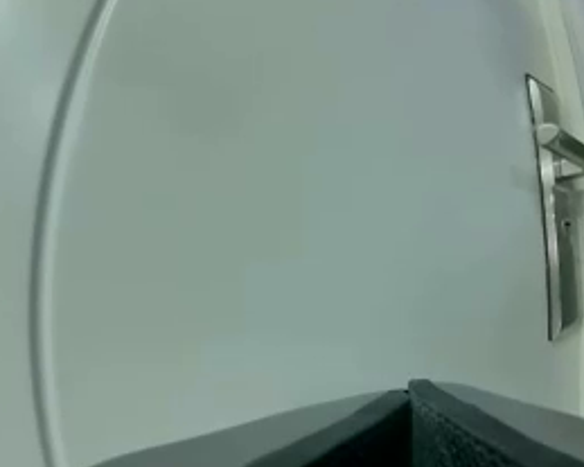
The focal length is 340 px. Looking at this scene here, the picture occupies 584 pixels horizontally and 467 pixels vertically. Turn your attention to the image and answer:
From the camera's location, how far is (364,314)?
0.224 meters

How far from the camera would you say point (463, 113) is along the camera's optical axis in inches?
11.17

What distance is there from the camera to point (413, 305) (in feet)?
0.782

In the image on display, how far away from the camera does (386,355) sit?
22.6 cm

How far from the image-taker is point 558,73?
0.363m

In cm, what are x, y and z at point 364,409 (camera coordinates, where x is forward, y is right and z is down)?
(9.2, 1.9, 5.2)

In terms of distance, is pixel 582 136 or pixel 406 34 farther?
pixel 582 136

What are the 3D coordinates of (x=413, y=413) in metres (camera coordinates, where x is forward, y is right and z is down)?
(0.093, 0.034, 0.057)

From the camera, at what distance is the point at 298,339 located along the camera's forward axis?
0.680 feet

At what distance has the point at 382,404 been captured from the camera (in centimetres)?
9.4

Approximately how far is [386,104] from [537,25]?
37.7cm

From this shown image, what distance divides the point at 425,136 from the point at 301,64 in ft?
0.384

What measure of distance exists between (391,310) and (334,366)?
5.7 cm

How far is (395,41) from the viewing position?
0.263 metres

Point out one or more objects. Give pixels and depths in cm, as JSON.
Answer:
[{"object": "white door", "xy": [217, 125], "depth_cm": 20.6}]

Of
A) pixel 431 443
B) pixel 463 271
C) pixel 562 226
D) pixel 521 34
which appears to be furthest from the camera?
pixel 521 34

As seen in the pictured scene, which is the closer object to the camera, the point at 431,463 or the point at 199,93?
the point at 431,463

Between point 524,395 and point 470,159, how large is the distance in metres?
0.250
